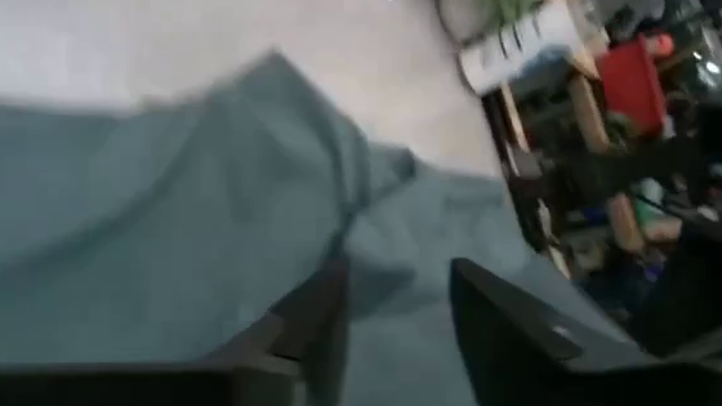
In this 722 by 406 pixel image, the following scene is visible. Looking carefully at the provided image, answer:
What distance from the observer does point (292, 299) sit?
0.080 metres

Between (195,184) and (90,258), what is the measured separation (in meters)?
0.066

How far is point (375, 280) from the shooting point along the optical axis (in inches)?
13.06

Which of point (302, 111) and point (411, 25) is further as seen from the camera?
point (411, 25)

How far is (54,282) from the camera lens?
17.0 cm

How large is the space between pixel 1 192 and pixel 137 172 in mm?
53

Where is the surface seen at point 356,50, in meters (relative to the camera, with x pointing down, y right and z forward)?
(-0.161, -0.005, 0.444)

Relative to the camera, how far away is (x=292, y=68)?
27.1 centimetres

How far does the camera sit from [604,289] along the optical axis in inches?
93.26

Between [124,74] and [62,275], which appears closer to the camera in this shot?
[62,275]

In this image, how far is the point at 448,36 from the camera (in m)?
0.664

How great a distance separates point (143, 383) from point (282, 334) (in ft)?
0.105

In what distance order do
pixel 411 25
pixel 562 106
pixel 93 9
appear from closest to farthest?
pixel 93 9 → pixel 411 25 → pixel 562 106

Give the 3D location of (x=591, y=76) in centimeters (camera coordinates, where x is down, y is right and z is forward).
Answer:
(-64.3, 117.0, 211.6)

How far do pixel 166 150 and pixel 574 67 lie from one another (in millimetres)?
2225

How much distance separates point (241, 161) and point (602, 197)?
54.0 centimetres

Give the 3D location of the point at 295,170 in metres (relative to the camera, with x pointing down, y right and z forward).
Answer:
(-0.023, -0.046, 0.295)

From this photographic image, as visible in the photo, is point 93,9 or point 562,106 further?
point 562,106

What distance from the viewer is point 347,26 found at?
443 millimetres

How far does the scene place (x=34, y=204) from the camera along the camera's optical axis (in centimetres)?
17.0

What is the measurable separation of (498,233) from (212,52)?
42.2 cm

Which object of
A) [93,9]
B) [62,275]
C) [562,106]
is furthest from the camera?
[562,106]

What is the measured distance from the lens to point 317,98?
299 mm
